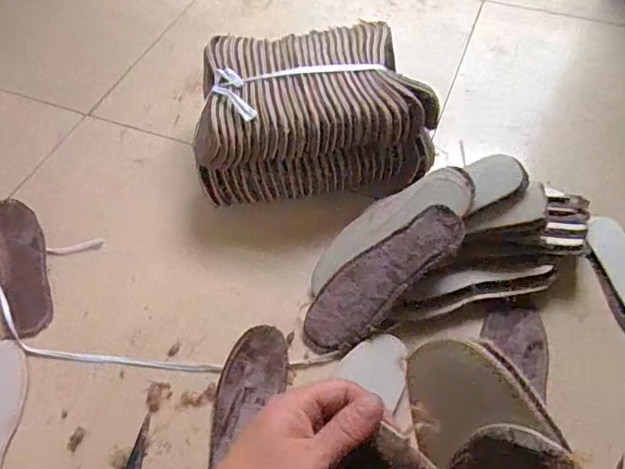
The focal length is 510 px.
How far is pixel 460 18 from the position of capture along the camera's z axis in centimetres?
107.6

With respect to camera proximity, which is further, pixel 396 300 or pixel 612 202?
pixel 612 202

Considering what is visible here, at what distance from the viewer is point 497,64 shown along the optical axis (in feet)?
3.225

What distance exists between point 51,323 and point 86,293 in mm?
60

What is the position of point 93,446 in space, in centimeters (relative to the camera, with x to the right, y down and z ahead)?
(-26.1, 25.3, 61.0)

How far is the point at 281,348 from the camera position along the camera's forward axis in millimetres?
652

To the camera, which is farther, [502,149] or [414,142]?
[502,149]

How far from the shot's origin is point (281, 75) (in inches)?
29.24

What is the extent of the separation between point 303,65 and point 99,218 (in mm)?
400

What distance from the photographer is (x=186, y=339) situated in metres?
0.680

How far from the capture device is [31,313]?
2.320ft

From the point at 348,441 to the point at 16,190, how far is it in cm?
77.7

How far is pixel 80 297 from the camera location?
0.726 meters

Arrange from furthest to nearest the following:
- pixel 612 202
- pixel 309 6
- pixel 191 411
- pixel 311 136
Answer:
pixel 309 6
pixel 612 202
pixel 311 136
pixel 191 411

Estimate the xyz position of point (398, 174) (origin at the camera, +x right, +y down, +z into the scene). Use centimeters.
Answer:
(12.8, -9.0, 76.2)

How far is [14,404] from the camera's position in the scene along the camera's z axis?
2.103 ft

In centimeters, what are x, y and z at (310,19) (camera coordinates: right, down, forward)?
(-0.4, -45.1, 107.2)

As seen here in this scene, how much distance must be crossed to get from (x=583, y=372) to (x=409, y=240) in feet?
0.891

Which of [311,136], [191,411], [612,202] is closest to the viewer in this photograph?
[191,411]

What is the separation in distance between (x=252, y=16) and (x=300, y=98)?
47.3cm

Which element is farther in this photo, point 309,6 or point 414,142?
point 309,6

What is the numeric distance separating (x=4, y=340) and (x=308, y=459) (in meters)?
0.566

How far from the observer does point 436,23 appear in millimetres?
1068
